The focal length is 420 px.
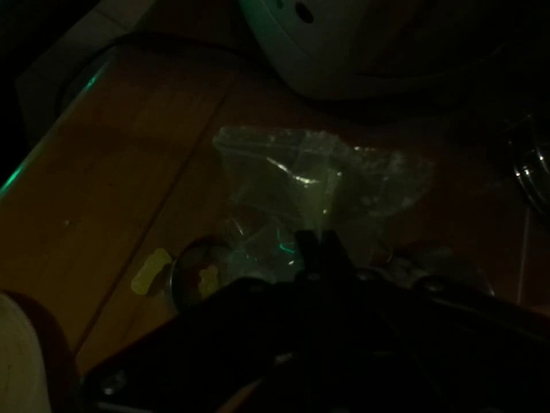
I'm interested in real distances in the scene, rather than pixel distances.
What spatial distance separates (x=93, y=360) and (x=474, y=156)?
1.249 feet

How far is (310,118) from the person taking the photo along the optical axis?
0.353m

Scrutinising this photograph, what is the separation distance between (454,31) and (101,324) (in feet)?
1.050

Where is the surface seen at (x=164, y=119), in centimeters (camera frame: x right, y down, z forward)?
(-7.9, -6.2, 29.5)

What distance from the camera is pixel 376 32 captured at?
11.49 inches

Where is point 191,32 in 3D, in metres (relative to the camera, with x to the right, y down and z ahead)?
(-0.067, -0.137, 0.328)

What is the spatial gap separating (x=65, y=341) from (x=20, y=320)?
0.027 metres

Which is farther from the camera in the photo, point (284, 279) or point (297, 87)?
point (297, 87)

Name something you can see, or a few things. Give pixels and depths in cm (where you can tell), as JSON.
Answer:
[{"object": "clear crinkled plastic bag", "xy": [267, 171]}, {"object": "silver bowl", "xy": [184, 276], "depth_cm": 24.2}]

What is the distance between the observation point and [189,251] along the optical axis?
0.811ft

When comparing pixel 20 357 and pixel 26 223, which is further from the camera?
pixel 26 223

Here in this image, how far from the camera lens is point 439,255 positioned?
1.059 feet

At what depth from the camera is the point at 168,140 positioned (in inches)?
11.44

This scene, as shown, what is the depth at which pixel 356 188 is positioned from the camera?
0.581 ft

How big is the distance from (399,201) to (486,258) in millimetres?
247

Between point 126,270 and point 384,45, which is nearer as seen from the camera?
point 126,270

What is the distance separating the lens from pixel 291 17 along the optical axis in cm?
29.9

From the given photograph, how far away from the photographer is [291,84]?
13.32 inches
